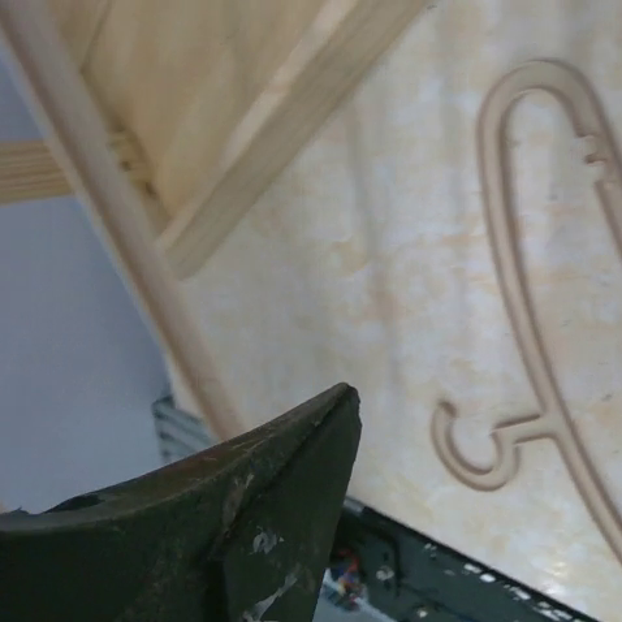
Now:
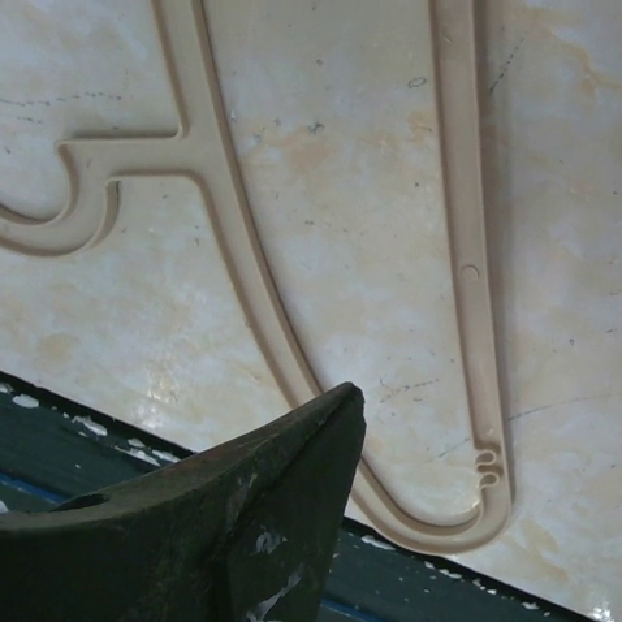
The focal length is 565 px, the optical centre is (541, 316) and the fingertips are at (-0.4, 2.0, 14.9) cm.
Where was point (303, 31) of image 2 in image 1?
[590, 350]
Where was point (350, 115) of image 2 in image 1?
out of view
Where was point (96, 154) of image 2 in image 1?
[507, 433]
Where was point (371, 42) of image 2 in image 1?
out of view
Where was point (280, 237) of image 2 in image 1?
[602, 462]
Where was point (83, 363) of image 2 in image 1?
[513, 552]
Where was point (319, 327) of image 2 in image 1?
out of view
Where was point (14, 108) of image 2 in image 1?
[472, 417]
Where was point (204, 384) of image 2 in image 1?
[576, 561]
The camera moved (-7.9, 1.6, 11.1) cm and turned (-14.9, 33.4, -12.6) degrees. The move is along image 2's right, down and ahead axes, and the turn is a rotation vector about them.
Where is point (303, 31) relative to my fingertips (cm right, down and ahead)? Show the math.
Same point in image 1: (590, 350)
Lens distortion: small
With the camera's turn undone = (590, 350) rotated by (14.9, -33.4, 12.6) degrees = (241, 163)
Disparity in y = 163 - 31 = 132 px
Pixels from centre = 163 - 316 = -153 px
Depth = (focal length * move down - pixels from centre * move ahead) / disparity = (565 * 1.6 - (-153) * 11.1) / 132 = (904 - (-1698.3)) / 132 = 2602.3 / 132 = 19.7 cm
Right of the camera = (x - centre x) * depth / focal length = (303 - 541) * 19.7 / 565 = -8.3 cm
Down from the camera = (y - centre y) * depth / focal length = (31 - 316) * 19.7 / 565 = -9.9 cm
Offset = (right, down, depth) - fingertips = (-8.3, -9.9, 19.7) - (-0.4, 2.0, 14.9) = (-7.9, -11.9, 4.8) cm
Would the fingertips close on that exact spot? no
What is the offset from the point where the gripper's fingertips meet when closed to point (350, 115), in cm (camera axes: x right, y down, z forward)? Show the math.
Same point in image 1: out of view, so can't triangulate
Estimated depth ≈ 20.4 cm
Right of the camera = (x - centre x) * depth / focal length = (350 - 541) * 20.4 / 565 = -6.9 cm
Down from the camera = (y - centre y) * depth / focal length = (115 - 316) * 20.4 / 565 = -7.3 cm
Offset = (right, down, depth) - fingertips = (-6.9, -7.3, 20.4) - (-0.4, 2.0, 14.9) = (-6.5, -9.3, 5.5) cm
Would the fingertips close on that exact spot? no
